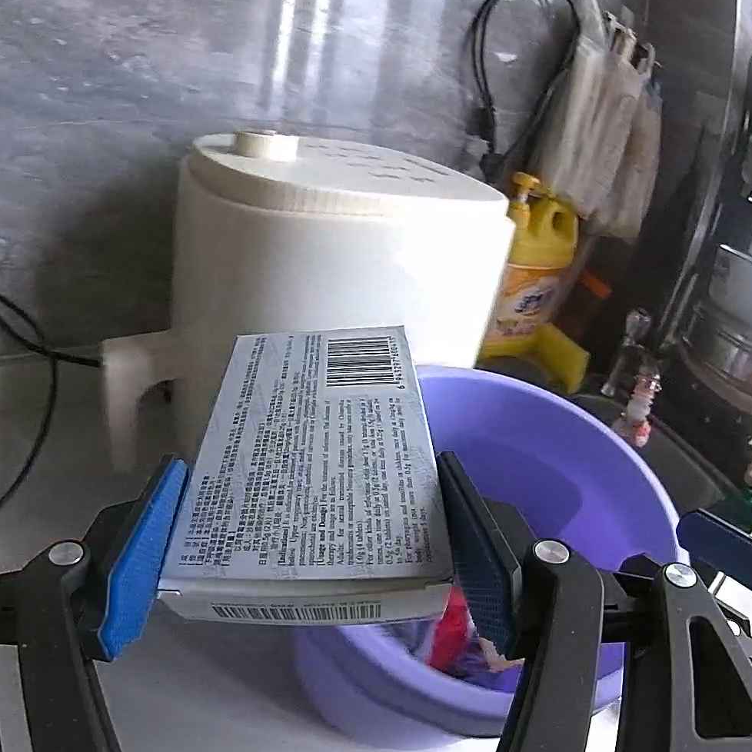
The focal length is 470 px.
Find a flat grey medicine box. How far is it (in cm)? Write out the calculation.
Pixel: (315, 464)
Opposite edges: (185, 486), (437, 472)
Span in pixels = sqrt((437 - 185)**2 + (486 - 472)**2) = 252 px
Actual span ~ 6.2 cm
Depth = focal length * actual span / span in pixels = 470 * 6.2 / 252 = 11.6 cm
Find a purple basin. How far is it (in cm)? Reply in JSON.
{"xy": [577, 457], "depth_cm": 23.7}
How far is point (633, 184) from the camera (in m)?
0.513
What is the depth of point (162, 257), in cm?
41.6
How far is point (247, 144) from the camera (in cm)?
25.1
